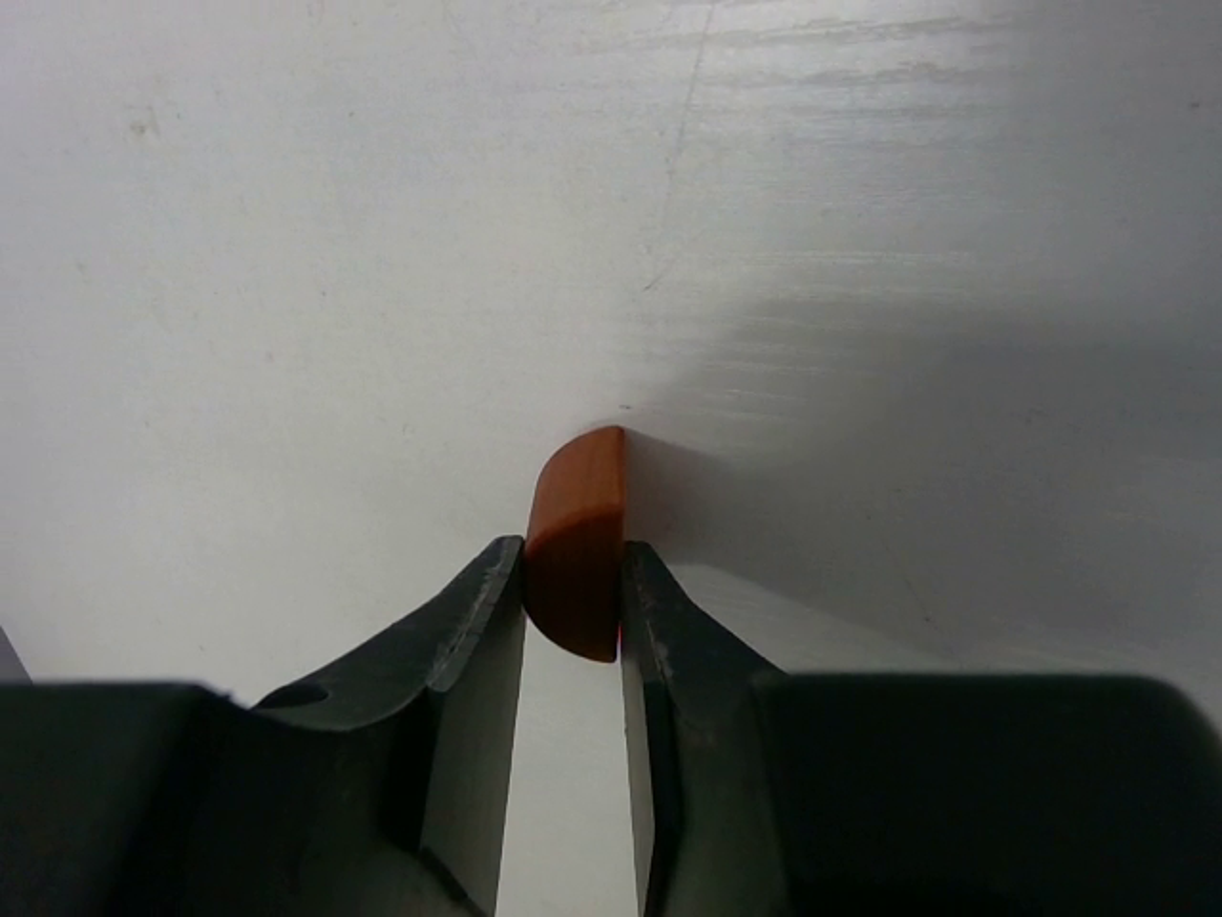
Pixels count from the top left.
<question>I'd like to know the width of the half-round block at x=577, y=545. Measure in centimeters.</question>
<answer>1.8</answer>
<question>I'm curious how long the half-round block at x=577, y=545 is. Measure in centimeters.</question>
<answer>4.2</answer>
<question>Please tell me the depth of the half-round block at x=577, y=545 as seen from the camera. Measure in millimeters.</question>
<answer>133</answer>
